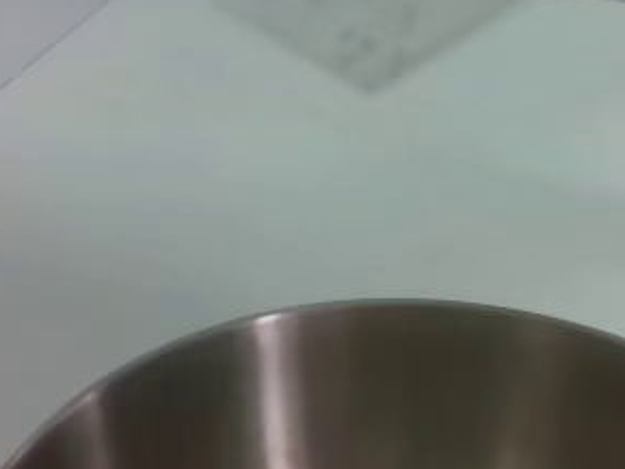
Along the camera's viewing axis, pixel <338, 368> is 39.4 cm out.
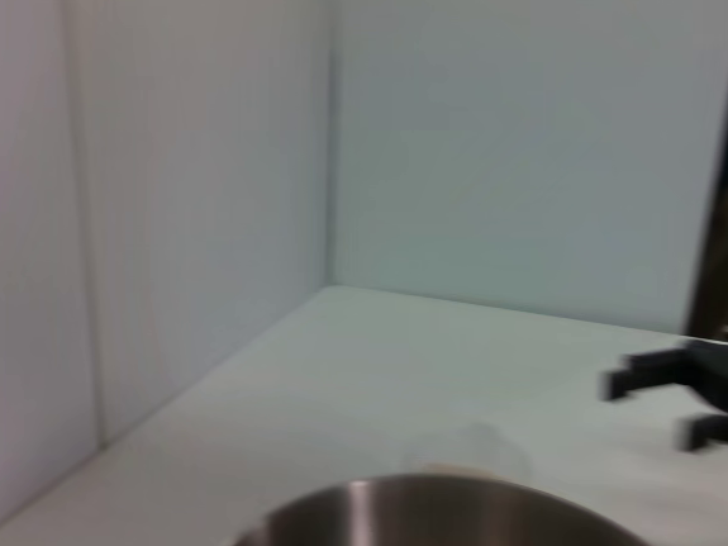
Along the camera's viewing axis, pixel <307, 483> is 54.0 cm out.
